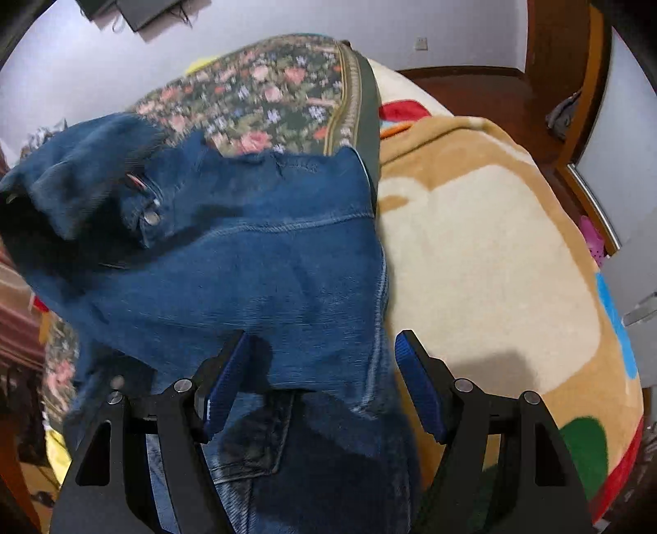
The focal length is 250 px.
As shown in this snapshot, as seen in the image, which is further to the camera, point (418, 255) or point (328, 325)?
point (418, 255)

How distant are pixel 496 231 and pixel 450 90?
59.06 inches

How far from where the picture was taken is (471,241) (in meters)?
0.16

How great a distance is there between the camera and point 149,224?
0.25 metres

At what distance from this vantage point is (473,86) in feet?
3.38

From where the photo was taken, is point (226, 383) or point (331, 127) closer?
point (226, 383)

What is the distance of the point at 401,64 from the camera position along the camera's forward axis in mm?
1089

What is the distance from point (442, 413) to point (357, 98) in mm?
403

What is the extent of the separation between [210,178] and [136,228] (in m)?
0.12

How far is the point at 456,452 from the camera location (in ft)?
0.15

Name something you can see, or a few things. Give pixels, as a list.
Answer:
- jeans (263, 263)

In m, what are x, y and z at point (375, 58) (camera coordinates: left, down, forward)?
(-0.317, -1.244, 1.056)

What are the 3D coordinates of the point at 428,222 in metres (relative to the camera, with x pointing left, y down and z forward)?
(-0.084, -0.039, 0.182)

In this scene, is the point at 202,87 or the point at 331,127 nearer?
the point at 331,127

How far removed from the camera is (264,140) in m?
0.28

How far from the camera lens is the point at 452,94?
1.03m

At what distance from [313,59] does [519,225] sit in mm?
511

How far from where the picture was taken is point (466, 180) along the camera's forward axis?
180 millimetres
